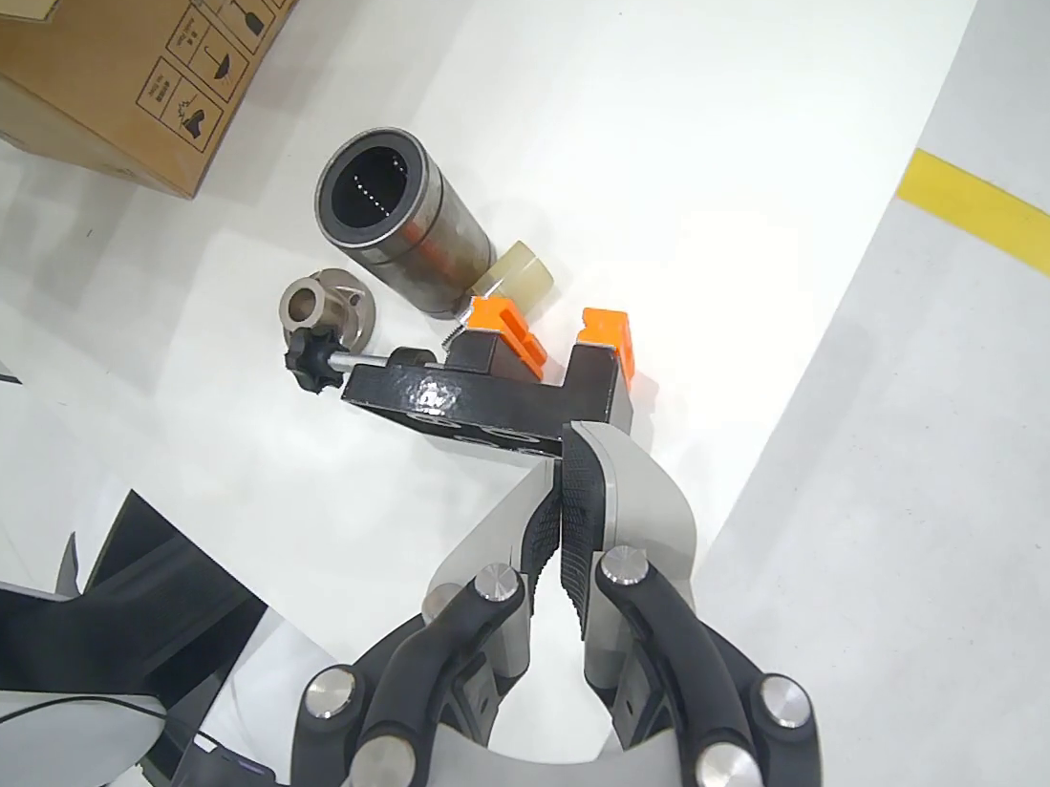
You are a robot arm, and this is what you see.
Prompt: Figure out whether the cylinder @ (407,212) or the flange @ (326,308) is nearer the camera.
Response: Pretty sure it's the cylinder.

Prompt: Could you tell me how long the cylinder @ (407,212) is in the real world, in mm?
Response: close to 80 millimeters

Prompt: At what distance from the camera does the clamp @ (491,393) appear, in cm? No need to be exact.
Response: Estimated at 16 centimeters.

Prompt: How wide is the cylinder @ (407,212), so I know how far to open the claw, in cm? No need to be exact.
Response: 5 centimeters or so.

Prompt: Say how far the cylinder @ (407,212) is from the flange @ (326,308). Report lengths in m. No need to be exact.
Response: approx 0.09 meters

